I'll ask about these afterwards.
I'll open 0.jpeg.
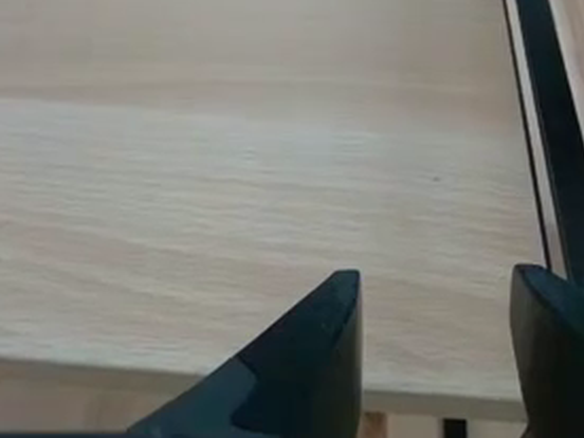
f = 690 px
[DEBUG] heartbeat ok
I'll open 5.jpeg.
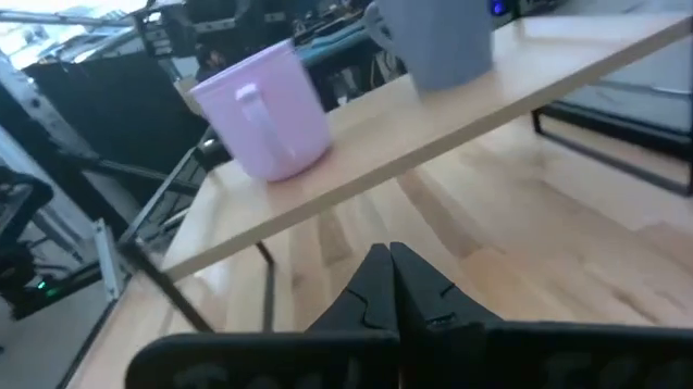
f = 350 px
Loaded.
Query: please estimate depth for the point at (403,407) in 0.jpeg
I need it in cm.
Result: Roughly 16.6 centimeters from the viewpoint.
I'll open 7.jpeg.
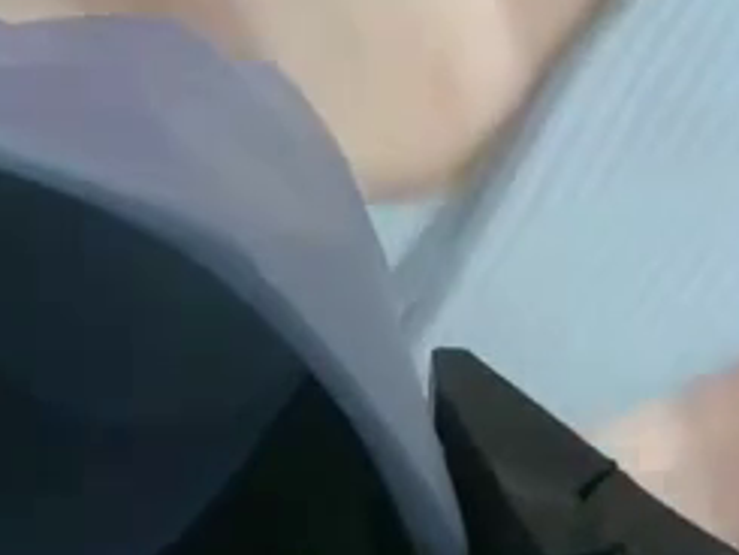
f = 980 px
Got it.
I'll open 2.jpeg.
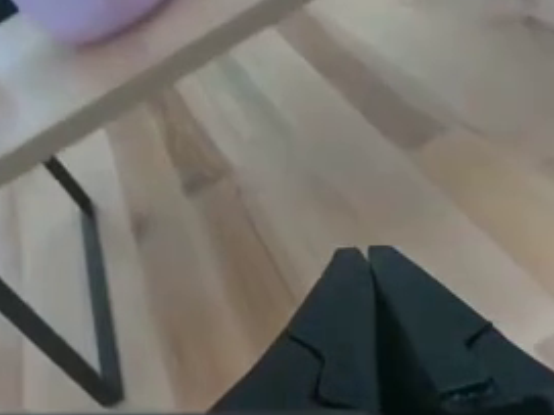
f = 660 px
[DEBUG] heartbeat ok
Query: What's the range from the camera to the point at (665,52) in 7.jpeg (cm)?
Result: Close to 28.7 centimeters.
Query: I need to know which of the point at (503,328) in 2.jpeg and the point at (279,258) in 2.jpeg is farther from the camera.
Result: The point at (279,258) in 2.jpeg is the farther one.
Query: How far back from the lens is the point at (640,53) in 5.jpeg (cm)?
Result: Roughly 22.9 centimeters.
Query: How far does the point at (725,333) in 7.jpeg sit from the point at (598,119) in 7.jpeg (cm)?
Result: About 7.8 centimeters.
